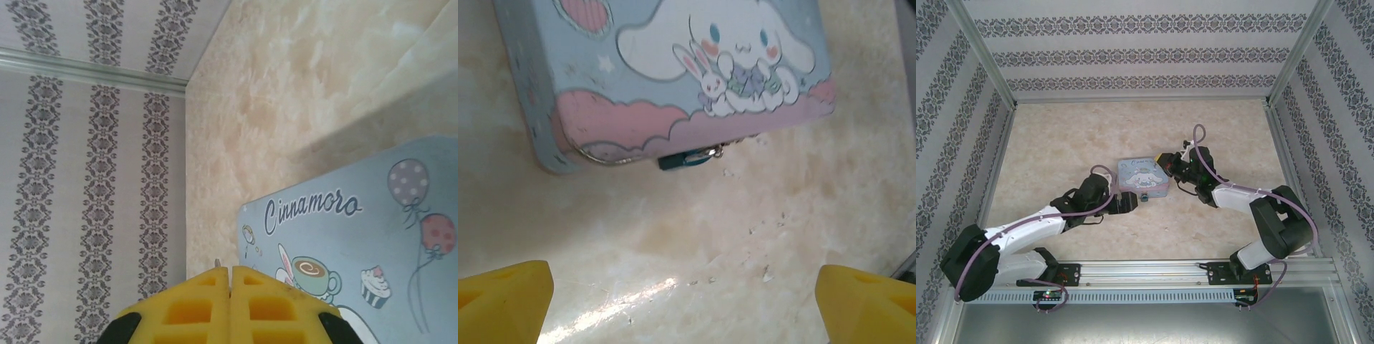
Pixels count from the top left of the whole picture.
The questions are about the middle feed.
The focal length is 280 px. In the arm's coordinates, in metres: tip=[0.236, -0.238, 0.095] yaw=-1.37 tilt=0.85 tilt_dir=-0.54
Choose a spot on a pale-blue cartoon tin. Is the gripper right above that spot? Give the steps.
Pale-blue cartoon tin: pixel (637, 80)
Spot straight below the gripper: (596, 250)
Error right in the image ≈ -0.017 m, ignoring height (the point only appears right of the landing spot because of the viewpoint)
Error up in the image ≈ 0.067 m
Image right, in the arm's axes = (cos(yaw), sin(yaw)) = (cos(-1.37), sin(-1.37)) = (0.199, -0.980)
Image up, in the arm's axes = (-sin(yaw), cos(yaw)) = (0.980, 0.199)
Move = error right × image right + error up × image up = -0.017 × (0.199, -0.980) + 0.067 × (0.980, 0.199) = (0.062, 0.030) m
New position = tip + move = (0.236, -0.238) + (0.062, 0.030) = (0.298, -0.208) m
Length of the move = √(0.062² + 0.030²) = 0.069 m
Lined up (within 0.02 m)? 0.069 ≥ 0.02, so no
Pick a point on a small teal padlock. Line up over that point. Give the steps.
Small teal padlock: pixel (683, 159)
Spot straight below the gripper: (596, 250)
Error right in the image ≈ 0.042 m
Error up in the image ≈ 0.054 m
Image right, in the arm's axes = (cos(yaw), sin(yaw)) = (cos(-1.37), sin(-1.37)) = (0.199, -0.980)
Image up, in the arm's axes = (-sin(yaw), cos(yaw)) = (0.980, 0.199)
Move = error right × image right + error up × image up = 0.042 × (0.199, -0.980) + 0.054 × (0.980, 0.199) = (0.061, -0.030) m
New position = tip + move = (0.236, -0.238) + (0.061, -0.030) = (0.297, -0.268) m
Length of the move = √(0.061² + (-0.030)²) = 0.068 m
Already lined up (within 0.02 m)? 0.068 ≥ 0.02, so no
